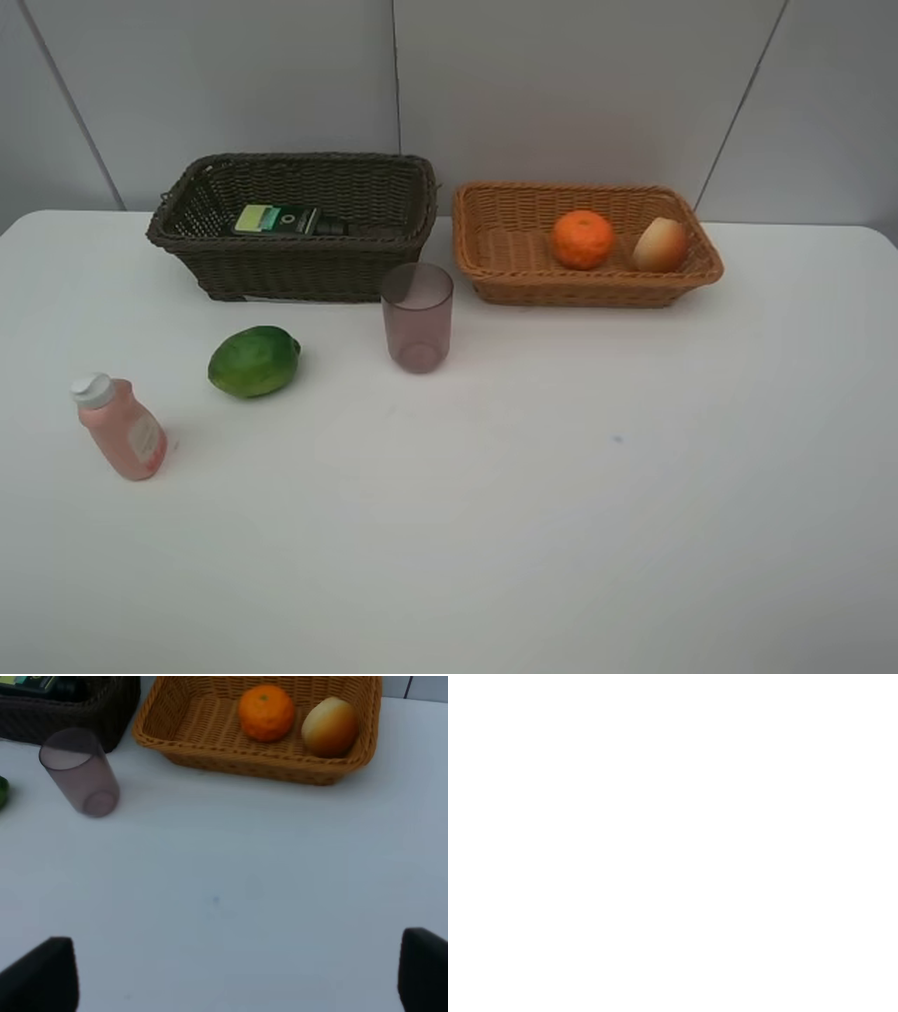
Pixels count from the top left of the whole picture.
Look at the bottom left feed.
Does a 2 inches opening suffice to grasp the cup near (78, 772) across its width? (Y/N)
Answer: N
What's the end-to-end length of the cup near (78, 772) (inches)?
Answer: 4.5
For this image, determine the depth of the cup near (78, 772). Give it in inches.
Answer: 18.6
